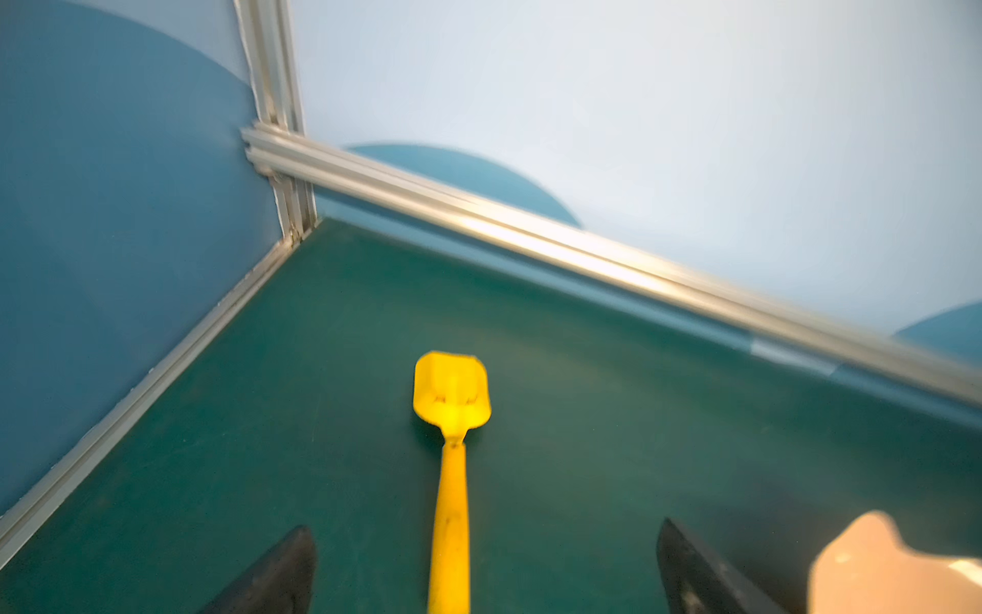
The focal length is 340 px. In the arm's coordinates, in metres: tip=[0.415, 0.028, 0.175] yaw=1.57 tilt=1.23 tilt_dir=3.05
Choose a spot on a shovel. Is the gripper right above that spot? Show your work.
Shovel: pixel (450, 390)
Going straight down, the gripper lands at: (425, 602)
Gap right in the image ≈ 0.006 m
Gap up in the image ≈ 0.131 m
Image right, in the arm's axes = (cos(yaw), sin(yaw)) = (cos(1.57), sin(1.57)) = (0.001, 1.000)
Image up, in the arm's axes = (-sin(yaw), cos(yaw)) = (-1.000, 0.001)
Move = gap right · image right + gap up · image up = 0.006 · (0.001, 1.000) + 0.131 · (-1.000, 0.001) = (-0.131, 0.006) m
Goal = tip + move = (0.415, 0.028) + (-0.131, 0.006) = (0.284, 0.034) m
Length of the move = √((-0.131)² + 0.006²) = 0.131 m
Lined up (within 0.02 m)? 0.131 ≥ 0.02, so no
